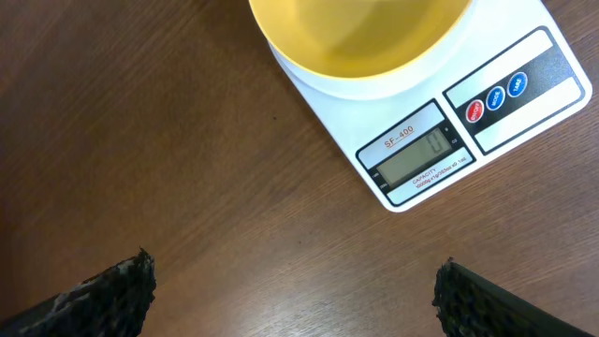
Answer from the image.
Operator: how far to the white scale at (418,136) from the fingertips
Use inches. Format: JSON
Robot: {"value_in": 6.3}
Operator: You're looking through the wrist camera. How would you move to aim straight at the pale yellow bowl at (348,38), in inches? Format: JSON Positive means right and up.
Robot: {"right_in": 1.3, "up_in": 2.4}
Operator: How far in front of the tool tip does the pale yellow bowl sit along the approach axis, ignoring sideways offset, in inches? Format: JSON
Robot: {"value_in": 5.6}
